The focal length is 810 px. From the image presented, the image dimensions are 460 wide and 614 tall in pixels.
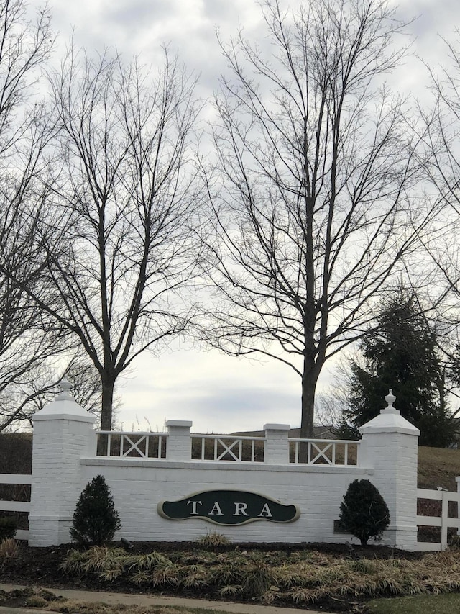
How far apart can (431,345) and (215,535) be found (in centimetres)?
780

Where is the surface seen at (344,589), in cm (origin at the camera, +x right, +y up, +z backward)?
(153, -376, -1077)

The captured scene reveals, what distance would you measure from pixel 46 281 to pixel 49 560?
760cm

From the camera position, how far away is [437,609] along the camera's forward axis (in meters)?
10.0

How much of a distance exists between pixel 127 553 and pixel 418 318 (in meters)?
9.43

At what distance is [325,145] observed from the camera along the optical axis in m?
19.4

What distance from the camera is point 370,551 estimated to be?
558 inches

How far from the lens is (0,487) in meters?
19.8

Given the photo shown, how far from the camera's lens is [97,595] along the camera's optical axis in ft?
35.0

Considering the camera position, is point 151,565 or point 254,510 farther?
point 254,510

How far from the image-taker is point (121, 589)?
11.1 metres

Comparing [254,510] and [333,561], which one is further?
[254,510]

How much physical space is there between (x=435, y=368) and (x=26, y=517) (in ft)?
42.6

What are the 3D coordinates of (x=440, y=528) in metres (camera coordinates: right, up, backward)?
(4.95, -5.21, -19.05)

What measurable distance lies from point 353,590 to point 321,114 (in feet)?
39.4

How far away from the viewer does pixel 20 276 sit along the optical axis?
14.9 m

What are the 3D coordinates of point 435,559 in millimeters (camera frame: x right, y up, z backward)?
(3400, -4181, -13398)

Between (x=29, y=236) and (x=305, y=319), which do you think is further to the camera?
(x=305, y=319)

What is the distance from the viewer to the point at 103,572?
37.9 ft

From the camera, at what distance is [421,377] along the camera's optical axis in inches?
1330

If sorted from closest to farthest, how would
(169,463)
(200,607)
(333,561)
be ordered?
(200,607) < (333,561) < (169,463)

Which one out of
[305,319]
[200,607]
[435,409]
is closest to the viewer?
[200,607]

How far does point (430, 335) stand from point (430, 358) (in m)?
2.90
